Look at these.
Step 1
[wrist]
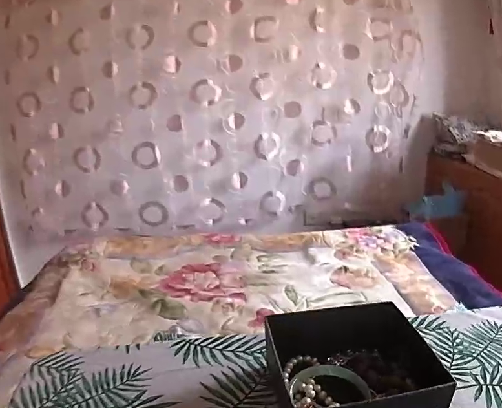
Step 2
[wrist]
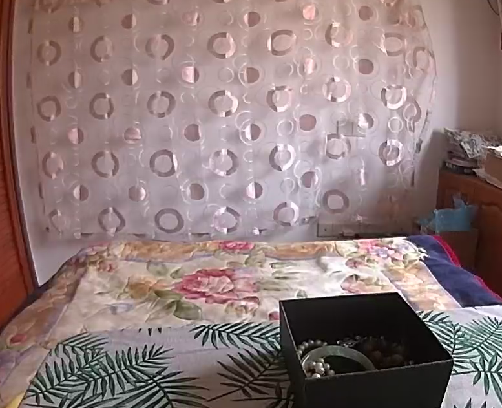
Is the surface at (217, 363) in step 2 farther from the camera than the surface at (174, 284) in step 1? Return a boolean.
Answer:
False
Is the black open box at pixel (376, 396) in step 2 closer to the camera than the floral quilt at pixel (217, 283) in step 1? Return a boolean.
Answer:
True
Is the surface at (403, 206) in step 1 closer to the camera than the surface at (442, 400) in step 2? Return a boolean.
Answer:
False
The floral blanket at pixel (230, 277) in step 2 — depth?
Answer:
Around 1.27 m.
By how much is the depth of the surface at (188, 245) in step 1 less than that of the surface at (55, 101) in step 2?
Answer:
0.54 m.
